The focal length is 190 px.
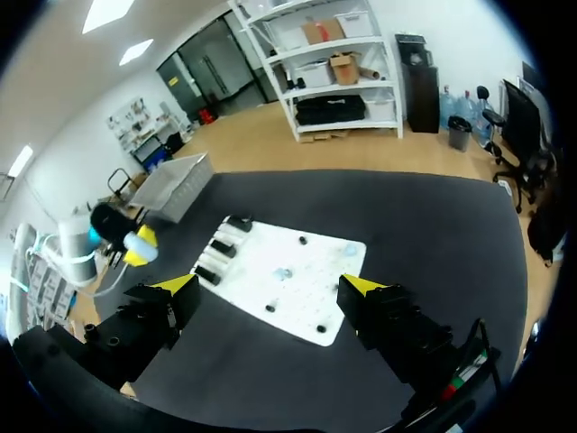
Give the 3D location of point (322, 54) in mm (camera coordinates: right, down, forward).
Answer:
(463, -1572, 1402)

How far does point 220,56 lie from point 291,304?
13.887ft

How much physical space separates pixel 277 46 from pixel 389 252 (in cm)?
210.6

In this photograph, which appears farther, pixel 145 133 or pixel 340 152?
pixel 145 133

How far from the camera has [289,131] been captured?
2.262 metres

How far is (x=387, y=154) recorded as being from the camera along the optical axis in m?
1.399

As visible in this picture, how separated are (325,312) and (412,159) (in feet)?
5.208

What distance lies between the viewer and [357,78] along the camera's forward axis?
4.046 ft

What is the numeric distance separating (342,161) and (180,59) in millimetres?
4218

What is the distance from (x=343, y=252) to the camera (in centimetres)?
27.2

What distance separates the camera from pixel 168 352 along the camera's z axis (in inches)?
9.73

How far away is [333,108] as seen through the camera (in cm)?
164.7

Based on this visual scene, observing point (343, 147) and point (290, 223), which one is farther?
point (343, 147)

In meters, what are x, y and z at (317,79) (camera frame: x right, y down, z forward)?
(0.369, -1.163, 1.380)

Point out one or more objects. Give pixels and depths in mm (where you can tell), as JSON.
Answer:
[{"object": "board", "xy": [288, 271], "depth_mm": 280}, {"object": "box", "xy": [176, 180]}]

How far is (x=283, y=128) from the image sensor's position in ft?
7.759

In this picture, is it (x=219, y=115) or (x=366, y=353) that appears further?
(x=219, y=115)

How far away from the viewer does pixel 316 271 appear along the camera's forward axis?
0.882ft
